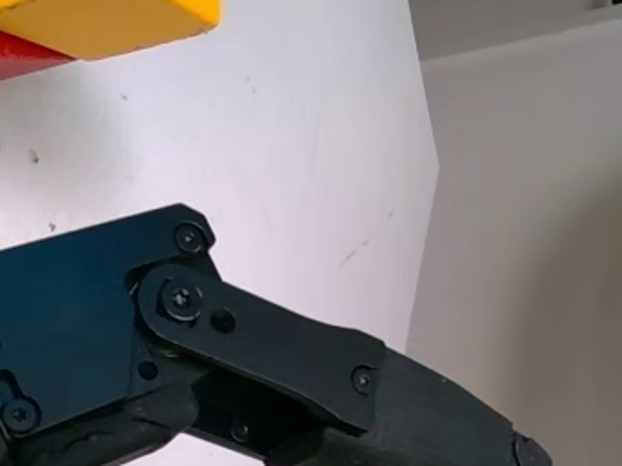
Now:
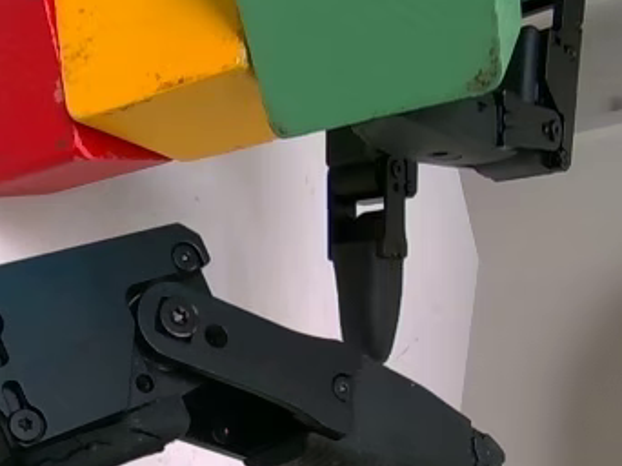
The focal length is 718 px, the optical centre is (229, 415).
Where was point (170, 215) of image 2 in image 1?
[94, 114]
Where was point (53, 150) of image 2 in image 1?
out of view
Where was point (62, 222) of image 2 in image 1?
out of view
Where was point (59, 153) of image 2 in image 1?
out of view
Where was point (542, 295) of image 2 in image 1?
[504, 204]
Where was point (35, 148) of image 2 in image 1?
out of view
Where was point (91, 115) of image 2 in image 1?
out of view
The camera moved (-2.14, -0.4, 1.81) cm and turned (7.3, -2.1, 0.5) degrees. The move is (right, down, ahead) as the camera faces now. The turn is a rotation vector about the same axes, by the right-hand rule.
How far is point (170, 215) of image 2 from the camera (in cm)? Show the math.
In image 1: (94, 114)
Lens distortion: small
Corrected for the turn = (94, 114) rotated by (-7.3, 2.1, -0.5) degrees = (124, 219)
Parallax in x = 124 - 170 = -46 px
Pixels from centre = 124 - 229 = -105 px
Depth = (focal length * move right - pixels from centre * move ahead) / parallax = (718 * (-2.14) - (-105) * 1.81) / (-46) = (-1536.52 - (-190.05)) / (-46) = -1346.47 / (-46) = 29.3 cm
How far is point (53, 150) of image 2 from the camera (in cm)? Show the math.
In image 1: out of view, so can't triangulate
Depth by eye ~ 17.4 cm
